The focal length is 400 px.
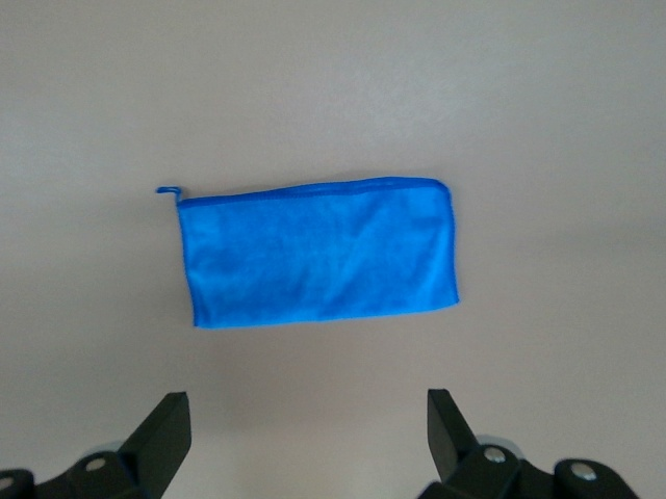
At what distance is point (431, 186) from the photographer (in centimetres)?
41.3

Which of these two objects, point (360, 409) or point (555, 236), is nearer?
point (555, 236)

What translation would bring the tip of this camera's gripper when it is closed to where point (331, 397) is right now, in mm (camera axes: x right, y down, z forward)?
(6, 115, 315)

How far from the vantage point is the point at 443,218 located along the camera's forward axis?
421mm

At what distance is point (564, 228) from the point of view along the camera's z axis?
425mm

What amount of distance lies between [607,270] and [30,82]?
0.631 metres

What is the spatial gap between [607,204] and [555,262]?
79 millimetres

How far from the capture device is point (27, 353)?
47.0 cm

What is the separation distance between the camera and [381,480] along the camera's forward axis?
0.507m

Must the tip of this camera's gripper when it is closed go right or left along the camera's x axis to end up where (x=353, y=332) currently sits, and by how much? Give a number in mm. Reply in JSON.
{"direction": "right", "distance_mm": 31}

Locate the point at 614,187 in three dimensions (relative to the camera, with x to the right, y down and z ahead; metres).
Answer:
(0.289, -0.066, 0.413)

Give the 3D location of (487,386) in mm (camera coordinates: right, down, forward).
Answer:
(179, 159, 471)

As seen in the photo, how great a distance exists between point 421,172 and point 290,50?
176mm

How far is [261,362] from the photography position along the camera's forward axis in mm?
470

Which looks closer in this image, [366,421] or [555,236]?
[555,236]

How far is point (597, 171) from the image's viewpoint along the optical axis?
409 millimetres

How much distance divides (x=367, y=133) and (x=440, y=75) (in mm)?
89

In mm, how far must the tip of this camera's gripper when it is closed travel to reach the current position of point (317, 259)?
276

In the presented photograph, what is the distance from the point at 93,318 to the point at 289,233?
9.87 inches

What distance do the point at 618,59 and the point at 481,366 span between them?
0.344 metres

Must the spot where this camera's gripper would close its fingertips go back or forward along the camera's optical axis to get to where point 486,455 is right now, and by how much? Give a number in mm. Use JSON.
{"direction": "back", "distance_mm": 61}

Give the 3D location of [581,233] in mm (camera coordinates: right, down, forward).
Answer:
(262, -19, 426)

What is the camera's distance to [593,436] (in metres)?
0.486

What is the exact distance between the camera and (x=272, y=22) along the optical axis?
0.382 metres

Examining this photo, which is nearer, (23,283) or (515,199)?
(515,199)
